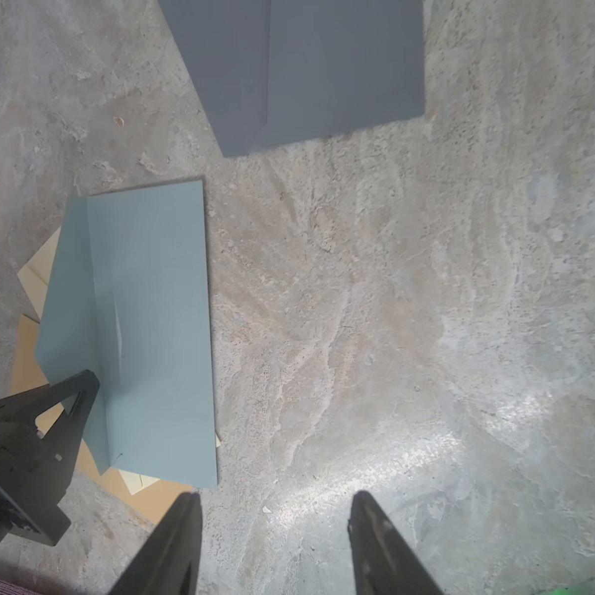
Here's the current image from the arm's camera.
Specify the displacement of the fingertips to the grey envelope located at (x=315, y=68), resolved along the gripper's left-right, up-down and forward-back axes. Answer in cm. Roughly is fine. 3 centimeters to the right / 12 centimeters up / 19 centimeters forward
